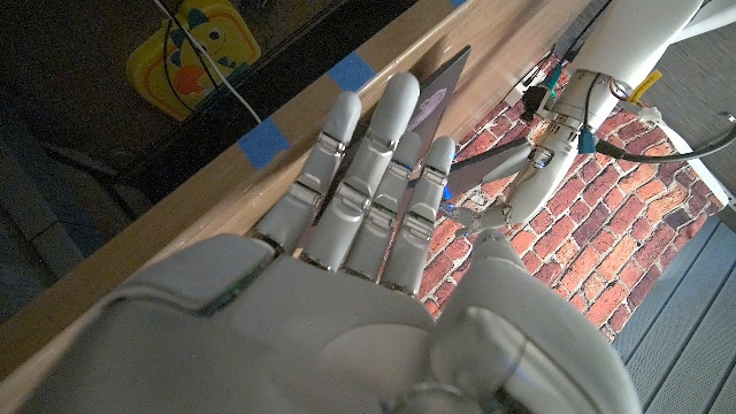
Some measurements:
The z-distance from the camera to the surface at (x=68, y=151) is 28.9 inches.
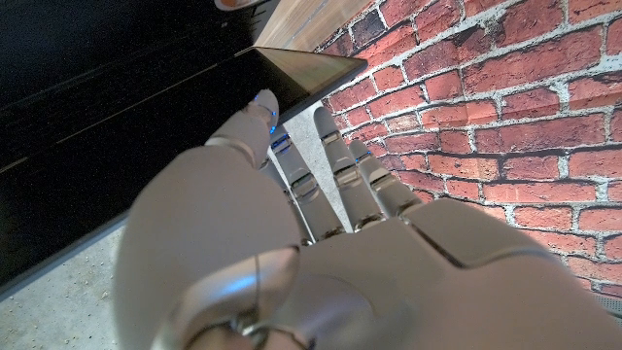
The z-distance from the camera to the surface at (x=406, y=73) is 23.0 inches.
